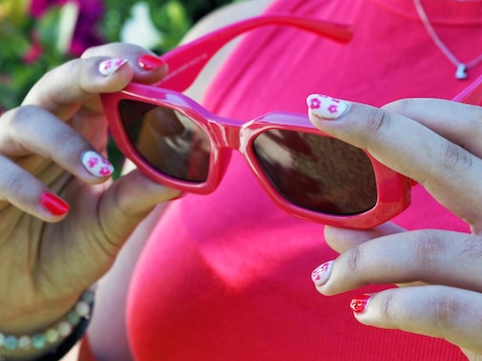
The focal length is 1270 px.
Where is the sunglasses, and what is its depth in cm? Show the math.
Position in the image: (260, 141)
Edges: (105, 111), (413, 182)
Size in pixels = √((413 - 105)² + (182 - 111)²) = 316 px
Actual size ≈ 13.3 cm
Distance = focal length × actual size / size in pixels = 1270 × 13.3 / 316 = 53.5 cm
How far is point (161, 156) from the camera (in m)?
0.594
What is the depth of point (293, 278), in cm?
58.9
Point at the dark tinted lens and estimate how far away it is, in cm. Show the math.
Position in the image: (317, 172)
Edges: (253, 144), (376, 197)
Size in pixels = √((376 - 253)² + (197 - 144)²) = 134 px
Actual size ≈ 5.5 cm
Distance = focal length × actual size / size in pixels = 1270 × 5.5 / 134 = 52.1 cm
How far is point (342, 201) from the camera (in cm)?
51.7
